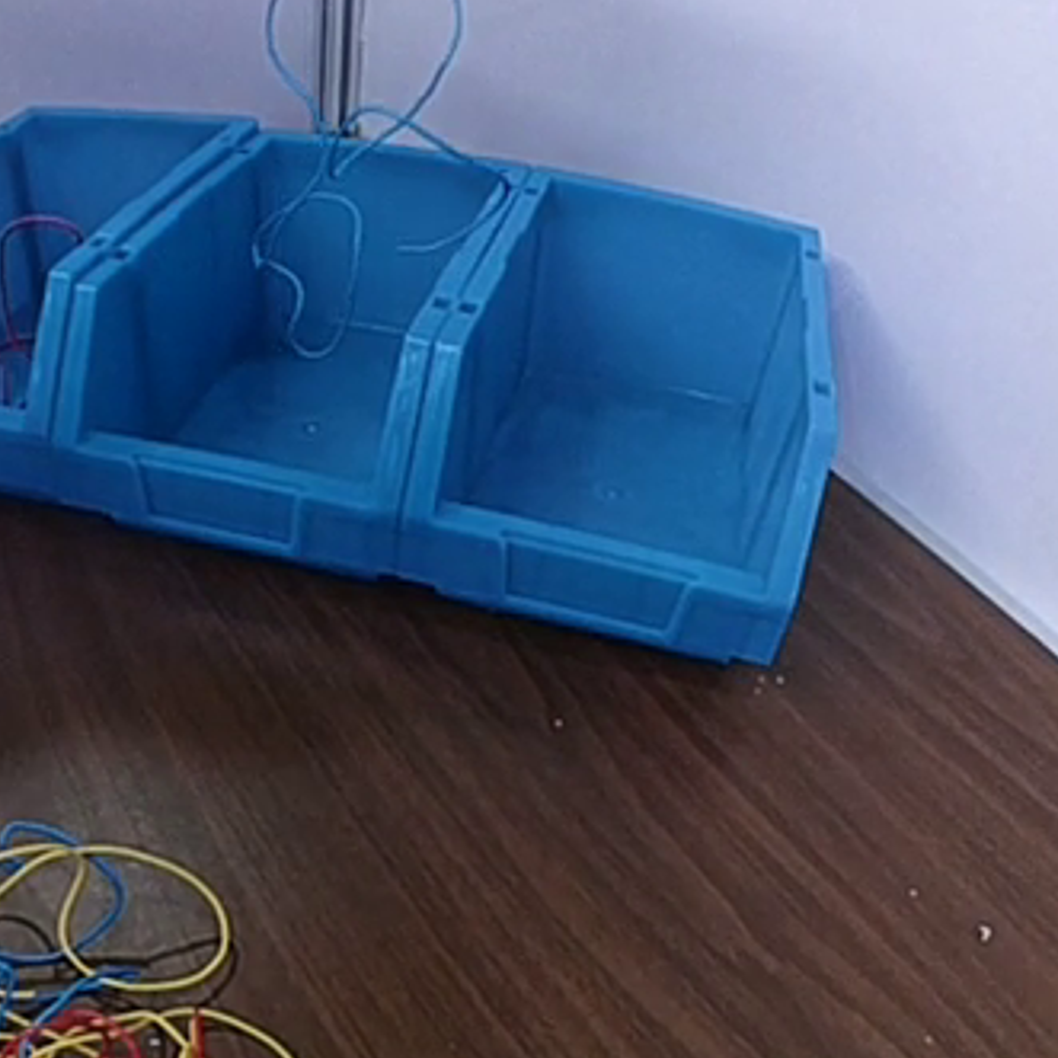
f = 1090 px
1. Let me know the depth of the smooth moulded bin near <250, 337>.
About 580 millimeters from the camera.
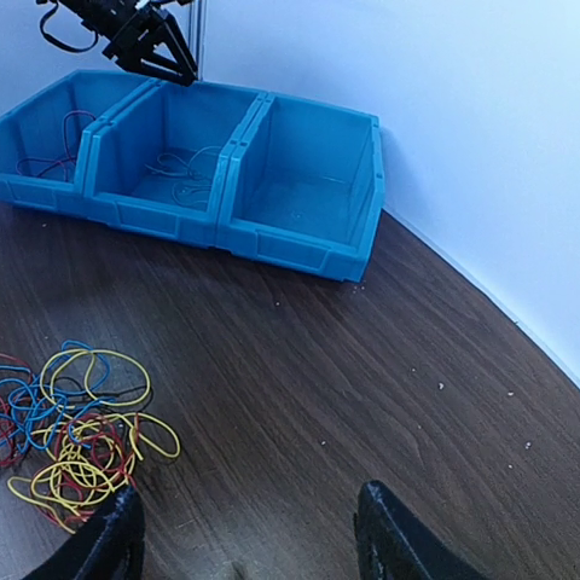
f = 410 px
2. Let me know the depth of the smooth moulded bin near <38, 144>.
About 494 millimeters from the camera.
